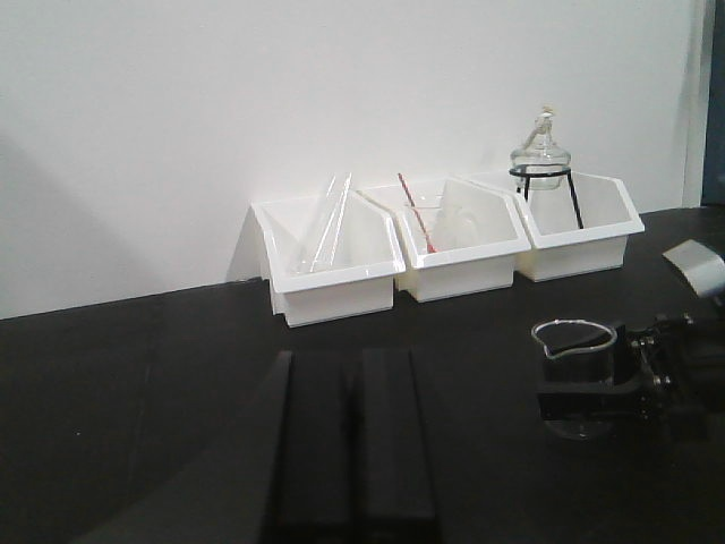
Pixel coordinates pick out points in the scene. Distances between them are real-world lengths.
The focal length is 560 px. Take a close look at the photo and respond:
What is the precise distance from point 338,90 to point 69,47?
0.348 meters

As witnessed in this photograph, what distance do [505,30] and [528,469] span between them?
670 millimetres

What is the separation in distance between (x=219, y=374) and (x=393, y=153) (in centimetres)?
44.1

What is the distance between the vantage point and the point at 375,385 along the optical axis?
0.099 meters

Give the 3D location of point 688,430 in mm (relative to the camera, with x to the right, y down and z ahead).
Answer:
(199, 108, 331)

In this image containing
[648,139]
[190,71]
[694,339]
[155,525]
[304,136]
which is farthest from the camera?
[648,139]

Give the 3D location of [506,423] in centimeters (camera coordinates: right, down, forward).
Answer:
(12.4, 14.0, 44.3)

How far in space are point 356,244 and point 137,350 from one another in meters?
0.308

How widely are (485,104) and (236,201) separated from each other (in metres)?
0.408

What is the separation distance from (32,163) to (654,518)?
2.484ft

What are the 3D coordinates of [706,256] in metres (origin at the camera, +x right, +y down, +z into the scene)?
(0.199, 0.006, 0.316)

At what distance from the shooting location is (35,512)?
391 millimetres

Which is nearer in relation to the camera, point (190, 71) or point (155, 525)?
point (155, 525)

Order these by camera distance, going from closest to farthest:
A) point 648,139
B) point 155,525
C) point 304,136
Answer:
point 155,525 → point 304,136 → point 648,139

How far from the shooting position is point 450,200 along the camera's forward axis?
85.2 centimetres

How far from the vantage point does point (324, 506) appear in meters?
0.075

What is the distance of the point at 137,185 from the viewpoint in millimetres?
765

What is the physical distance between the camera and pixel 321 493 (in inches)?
3.06

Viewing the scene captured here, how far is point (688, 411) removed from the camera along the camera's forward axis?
0.332 meters

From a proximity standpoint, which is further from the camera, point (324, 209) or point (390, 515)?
point (324, 209)

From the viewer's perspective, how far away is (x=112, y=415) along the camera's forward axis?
0.506 m

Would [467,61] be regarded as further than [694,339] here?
Yes

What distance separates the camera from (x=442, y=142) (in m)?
0.865
